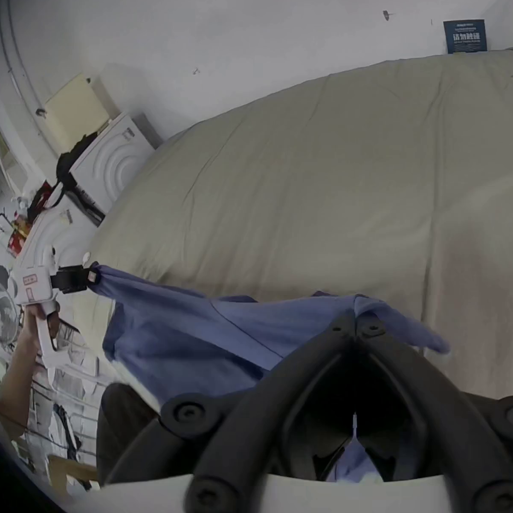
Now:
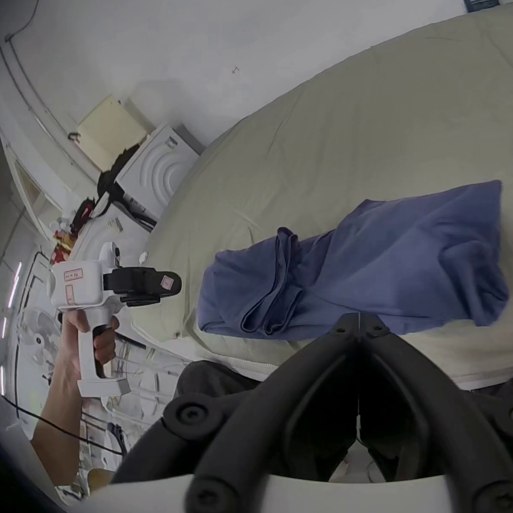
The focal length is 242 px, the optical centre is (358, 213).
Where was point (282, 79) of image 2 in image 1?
[239, 90]
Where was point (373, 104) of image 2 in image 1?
[277, 180]
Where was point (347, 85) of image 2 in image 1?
[275, 133]
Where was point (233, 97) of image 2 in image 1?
[192, 98]
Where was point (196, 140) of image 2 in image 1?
[155, 131]
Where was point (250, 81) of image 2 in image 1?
[209, 85]
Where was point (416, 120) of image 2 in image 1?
[296, 229]
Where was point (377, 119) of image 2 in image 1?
[268, 208]
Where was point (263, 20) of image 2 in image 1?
[229, 25]
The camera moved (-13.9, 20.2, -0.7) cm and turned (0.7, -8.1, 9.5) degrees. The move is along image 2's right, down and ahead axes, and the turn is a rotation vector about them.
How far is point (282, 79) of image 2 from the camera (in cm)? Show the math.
In image 1: (239, 90)
Lens distortion: too large to triangulate
Depth ~ 116.1 cm
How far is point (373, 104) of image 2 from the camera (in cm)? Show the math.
In image 1: (277, 180)
Lens distortion: too large to triangulate
Depth ~ 50.1 cm
